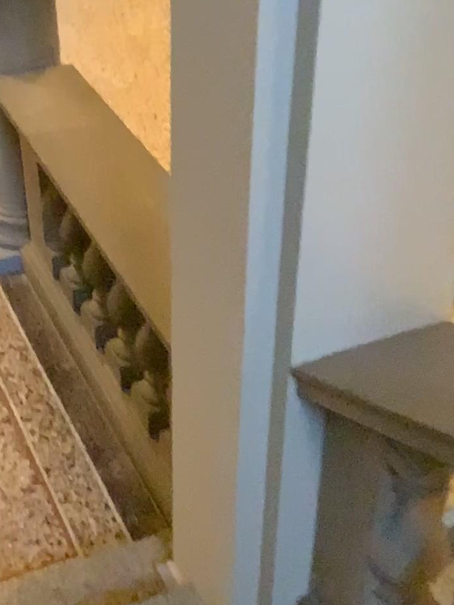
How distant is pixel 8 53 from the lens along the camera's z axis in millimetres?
4194

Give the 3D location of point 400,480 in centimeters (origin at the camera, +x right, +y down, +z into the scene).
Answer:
(34, 35, 201)

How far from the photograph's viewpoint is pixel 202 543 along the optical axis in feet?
8.50

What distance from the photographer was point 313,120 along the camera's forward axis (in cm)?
178

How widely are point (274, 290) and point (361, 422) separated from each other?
1.02 ft

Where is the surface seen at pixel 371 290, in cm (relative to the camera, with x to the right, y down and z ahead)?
(28, -2, 199)

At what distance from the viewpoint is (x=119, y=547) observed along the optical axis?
10.6ft

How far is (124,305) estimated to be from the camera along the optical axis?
3.60 metres

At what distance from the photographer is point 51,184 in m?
3.61

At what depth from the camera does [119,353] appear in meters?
3.64

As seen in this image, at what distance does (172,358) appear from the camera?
2434mm

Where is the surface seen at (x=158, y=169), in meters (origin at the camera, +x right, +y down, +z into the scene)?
(-0.23, -0.44, 3.46)

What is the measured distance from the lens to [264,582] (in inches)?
94.8
